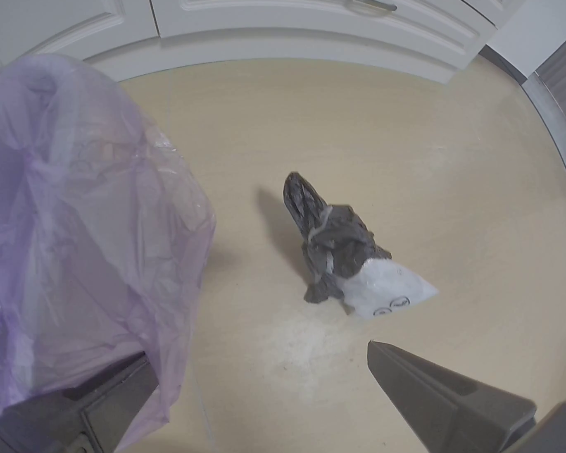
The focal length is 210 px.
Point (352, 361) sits 10.4 in from the camera.
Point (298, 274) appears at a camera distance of 11.4 in.
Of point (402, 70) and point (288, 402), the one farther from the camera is point (402, 70).
